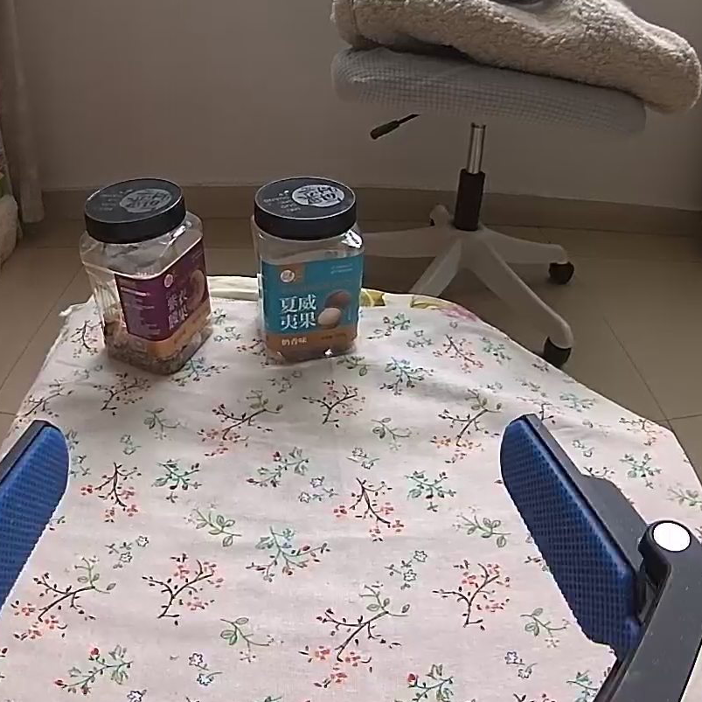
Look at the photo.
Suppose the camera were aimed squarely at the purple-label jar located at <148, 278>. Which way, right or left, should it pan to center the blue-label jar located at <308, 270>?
right
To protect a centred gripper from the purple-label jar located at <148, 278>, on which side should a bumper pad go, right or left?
left
